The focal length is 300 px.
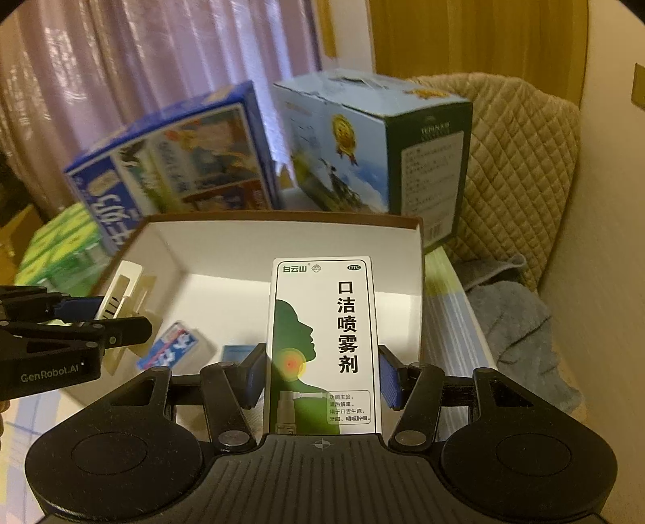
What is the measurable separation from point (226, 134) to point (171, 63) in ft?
3.544

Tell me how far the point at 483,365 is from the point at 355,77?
1.277 feet

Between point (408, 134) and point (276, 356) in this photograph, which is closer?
point (276, 356)

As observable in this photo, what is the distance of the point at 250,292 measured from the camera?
0.387 m

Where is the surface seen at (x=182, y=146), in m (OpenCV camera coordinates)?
(-0.162, -0.154, 0.300)

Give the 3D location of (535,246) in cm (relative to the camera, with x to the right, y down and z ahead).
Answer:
(50.2, -7.6, 57.8)

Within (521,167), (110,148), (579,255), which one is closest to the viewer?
(110,148)

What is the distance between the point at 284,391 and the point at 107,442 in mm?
82

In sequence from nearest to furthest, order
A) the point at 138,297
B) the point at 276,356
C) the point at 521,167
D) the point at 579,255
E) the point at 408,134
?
the point at 276,356, the point at 138,297, the point at 408,134, the point at 521,167, the point at 579,255

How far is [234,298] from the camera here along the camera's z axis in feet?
1.263

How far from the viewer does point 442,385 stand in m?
0.081

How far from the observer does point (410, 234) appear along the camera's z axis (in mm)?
277

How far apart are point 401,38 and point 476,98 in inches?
6.10

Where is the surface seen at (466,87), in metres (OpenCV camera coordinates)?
(0.229, -0.303, 0.369)

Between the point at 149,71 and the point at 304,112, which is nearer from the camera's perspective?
the point at 304,112

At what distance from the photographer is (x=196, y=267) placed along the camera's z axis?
1.338ft

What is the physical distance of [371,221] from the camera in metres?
0.279

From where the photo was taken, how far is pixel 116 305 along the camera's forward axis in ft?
0.626

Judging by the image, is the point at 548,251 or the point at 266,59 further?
the point at 266,59

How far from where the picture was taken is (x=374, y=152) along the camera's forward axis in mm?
264

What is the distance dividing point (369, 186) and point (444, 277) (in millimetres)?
153

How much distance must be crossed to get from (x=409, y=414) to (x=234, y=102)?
0.321 metres

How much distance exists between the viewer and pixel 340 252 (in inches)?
12.59
